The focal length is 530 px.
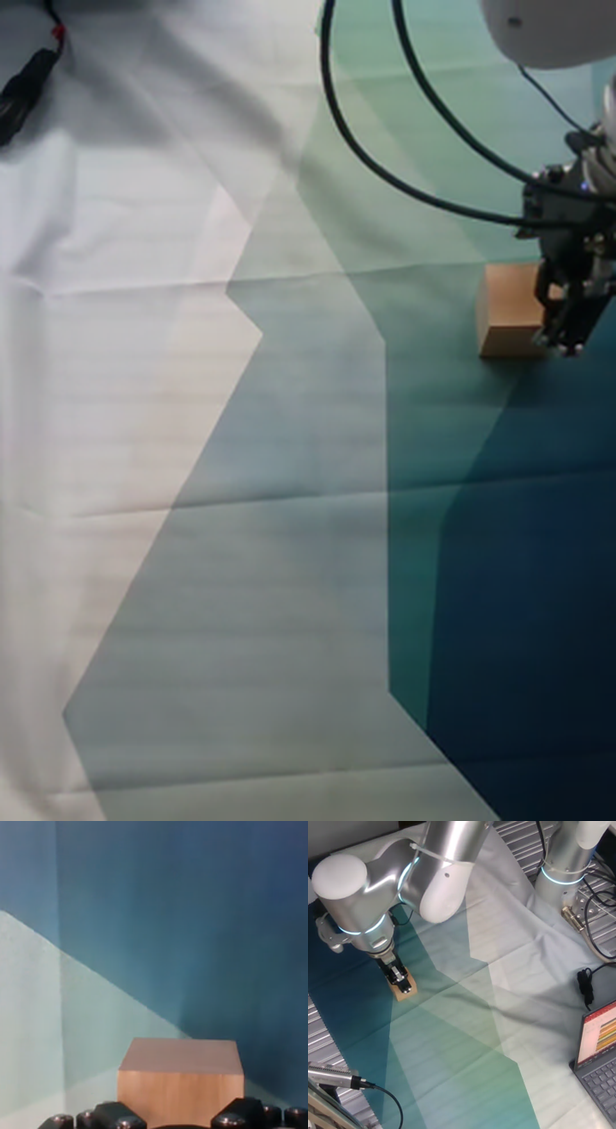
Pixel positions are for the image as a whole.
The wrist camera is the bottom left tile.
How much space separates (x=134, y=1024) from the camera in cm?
32.4

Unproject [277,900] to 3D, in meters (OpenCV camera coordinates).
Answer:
(0.073, -0.044, 0.306)

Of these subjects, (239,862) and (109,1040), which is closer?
(239,862)

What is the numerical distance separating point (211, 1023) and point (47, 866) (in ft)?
0.444

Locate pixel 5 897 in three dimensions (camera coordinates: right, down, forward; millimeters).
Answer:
(-88, -46, 320)

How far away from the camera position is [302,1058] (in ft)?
1.042

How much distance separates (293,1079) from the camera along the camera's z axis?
1.050 ft

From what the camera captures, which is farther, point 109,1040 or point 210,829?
point 109,1040

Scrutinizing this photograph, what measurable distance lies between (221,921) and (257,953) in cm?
2.9

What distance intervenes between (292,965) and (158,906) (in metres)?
0.087

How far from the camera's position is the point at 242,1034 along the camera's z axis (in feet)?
1.046

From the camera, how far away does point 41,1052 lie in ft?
1.089

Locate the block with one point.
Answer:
(179, 1080)

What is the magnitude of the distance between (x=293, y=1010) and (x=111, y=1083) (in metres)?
0.120

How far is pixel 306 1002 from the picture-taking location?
0.313 m

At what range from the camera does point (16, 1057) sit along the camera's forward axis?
0.334 m

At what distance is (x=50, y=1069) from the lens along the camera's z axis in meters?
0.333
